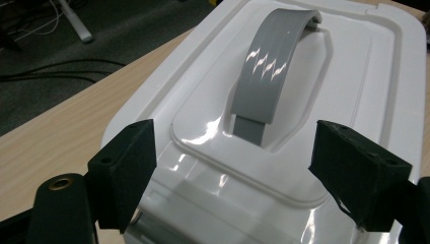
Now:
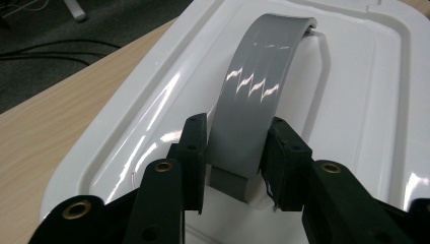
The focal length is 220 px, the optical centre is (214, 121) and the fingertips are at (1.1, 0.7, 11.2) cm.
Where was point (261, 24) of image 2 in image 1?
[273, 16]
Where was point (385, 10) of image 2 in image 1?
[382, 13]
